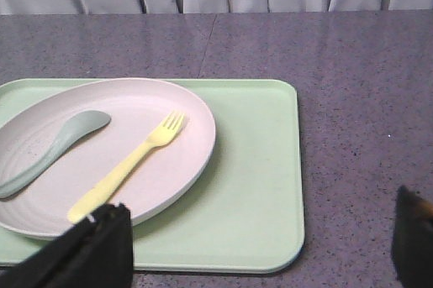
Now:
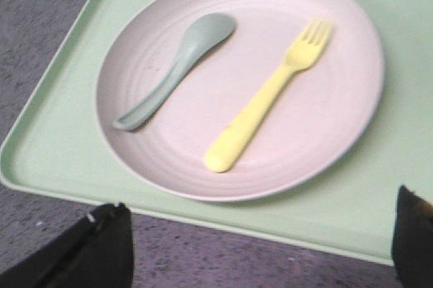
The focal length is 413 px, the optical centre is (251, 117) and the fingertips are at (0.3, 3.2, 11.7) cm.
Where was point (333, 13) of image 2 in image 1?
[186, 107]
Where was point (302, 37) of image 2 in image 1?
[162, 124]
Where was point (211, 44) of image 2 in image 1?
[87, 131]
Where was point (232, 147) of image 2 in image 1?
[93, 203]
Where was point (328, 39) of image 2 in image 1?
[182, 125]
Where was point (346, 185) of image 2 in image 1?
[185, 224]
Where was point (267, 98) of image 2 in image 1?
[129, 165]
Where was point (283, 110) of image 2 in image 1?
[141, 174]
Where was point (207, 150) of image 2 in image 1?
[70, 208]
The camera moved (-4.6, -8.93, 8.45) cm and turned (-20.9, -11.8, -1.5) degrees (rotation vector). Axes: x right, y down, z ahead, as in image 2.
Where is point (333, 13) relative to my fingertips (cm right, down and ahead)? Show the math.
Same point in image 1: (186, 107)
Lens distortion: small
Corrected for the turn = (186, 107) rotated by (20.9, 11.8, 1.5) degrees = (273, -52)
Shift in y = -52 - 13 = -65 px
Pixels from centre = -52 - 117 = -169 px
Depth = (focal length * move down - pixels from centre * move ahead) / shift = (413 * (-8.93) - (-169) * 8.45) / (-65) = (-3688.09 - (-1428.05)) / (-65) = -2260.04 / (-65) = 34.8 cm
Right of the camera = (x - centre x) * depth / focal length = (333 - 251) * 34.8 / 413 = 6.9 cm
Down from the camera = (y - centre y) * depth / focal length = (13 - 117) * 34.8 / 413 = -8.8 cm
From the fingertips = (right, down, depth) - fingertips = (6.9, -8.8, 34.8) - (0.3, 3.2, 11.7) = (6.6, -12.0, 23.1) cm
If I closed now, would that point be between the fingertips? no
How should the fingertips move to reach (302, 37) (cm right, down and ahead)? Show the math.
Same point in image 1: (162, 124)
Lens distortion: small
Corrected for the turn = (162, 124) rotated by (20.9, 11.8, 1.5) degrees = (248, -33)
Shift in y = -33 - 37 = -70 px
Pixels from centre = -33 - 117 = -150 px
Depth = (focal length * move down - pixels from centre * move ahead) / shift = (413 * (-8.93) - (-150) * 8.45) / (-70) = (-3688.09 - (-1267.5)) / (-70) = -2420.59 / (-70) = 34.6 cm
Right of the camera = (x - centre x) * depth / focal length = (302 - 251) * 34.6 / 413 = 4.3 cm
Down from the camera = (y - centre y) * depth / focal length = (37 - 117) * 34.6 / 413 = -6.7 cm
From the fingertips = (right, down, depth) - fingertips = (4.3, -6.7, 34.6) - (0.3, 3.2, 11.7) = (4.0, -9.9, 22.9) cm
If I closed now, would that point be between the fingertips? no
